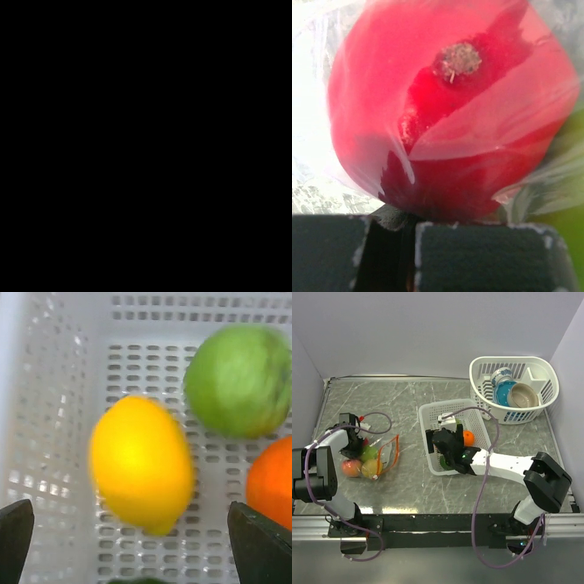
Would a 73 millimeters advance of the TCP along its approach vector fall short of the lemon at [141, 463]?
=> No
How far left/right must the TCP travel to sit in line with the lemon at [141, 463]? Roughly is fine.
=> The lateral shift required before the jaws line up with the lemon at [141, 463] is 5 millimeters right.
